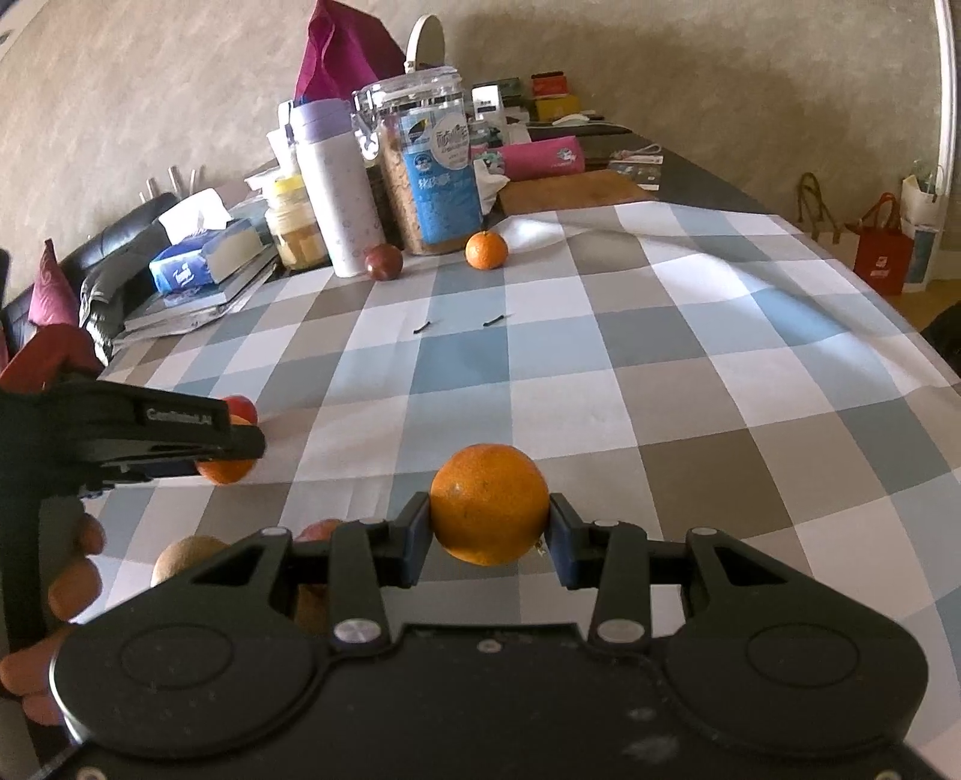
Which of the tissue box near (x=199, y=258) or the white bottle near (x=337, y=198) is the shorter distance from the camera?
In the comparison between the tissue box near (x=199, y=258) and the white bottle near (x=337, y=198), the closer to the camera is the white bottle.
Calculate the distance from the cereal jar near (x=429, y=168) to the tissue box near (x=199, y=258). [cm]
The cereal jar near (x=429, y=168) and the tissue box near (x=199, y=258) are 33.5 centimetres apart.
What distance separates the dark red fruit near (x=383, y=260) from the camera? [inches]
The camera sees the dark red fruit near (x=383, y=260) at a depth of 16.1 inches.
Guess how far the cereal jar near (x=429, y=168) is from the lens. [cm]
From the viewpoint of this photo, the cereal jar near (x=429, y=168) is 38.8 centimetres away.
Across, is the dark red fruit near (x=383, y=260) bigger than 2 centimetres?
Yep.
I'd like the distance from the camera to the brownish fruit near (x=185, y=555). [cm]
The brownish fruit near (x=185, y=555) lies at roughly 15.5 centimetres from the camera.
